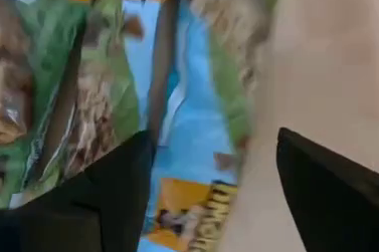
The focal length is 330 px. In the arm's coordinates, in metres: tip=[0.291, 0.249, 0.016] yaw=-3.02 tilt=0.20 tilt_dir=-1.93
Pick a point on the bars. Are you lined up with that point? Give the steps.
Bars: pixel (21, 75)
Spot straight below the gripper: (214, 141)
Gap right in the picture ~ -0.062 m
Gap up in the picture ~ 0.023 m
Picture right, in the arm's axes = (cos(yaw), sin(yaw)) = (cos(-3.02), sin(-3.02)) = (-0.993, -0.121)
Picture up, in the arm's axes = (-sin(yaw), cos(yaw)) = (0.121, -0.993)
Move = gap right * picture right + gap up * picture up = -0.062 * (-0.993, -0.121) + 0.023 * (0.121, -0.993) = (0.064, -0.015) m
Target = tip + move = (0.291, 0.249) + (0.064, -0.015) = (0.355, 0.234) m
Distance to move = sqrt(0.064**2 + (-0.015)**2) = 0.066 m
Lined up (within 0.02 m)? 0.066 >= 0.02, so no
